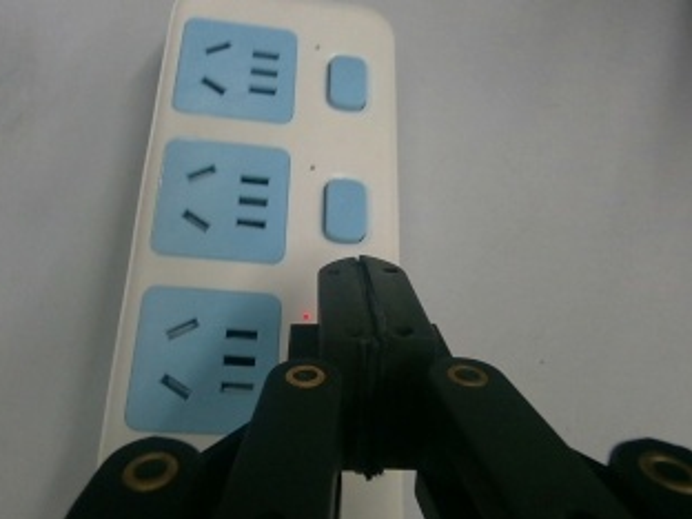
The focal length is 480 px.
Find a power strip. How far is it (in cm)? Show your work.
Position in the image: (269, 191)
Edge pixels: (136, 218), (399, 260)
Apparent size = sqrt((399 - 136)^2 + (260 - 218)^2) = 266 px
Physical size: about 7.2 cm
Distance from the camera = focal length * physical size / apparent size = 480 * 7.2 / 266 = 13.0 cm
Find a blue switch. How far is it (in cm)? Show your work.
Position in the image: (342, 202)
Edge pixels: (324, 210), (367, 210)
Apparent size = 367 - 324 = 43 px
Physical size: about 1.2 cm
Distance from the camera = focal length * physical size / apparent size = 480 * 1.2 / 43 = 13.4 cm
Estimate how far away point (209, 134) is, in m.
0.137
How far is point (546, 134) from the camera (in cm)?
18.9
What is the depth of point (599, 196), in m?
0.184
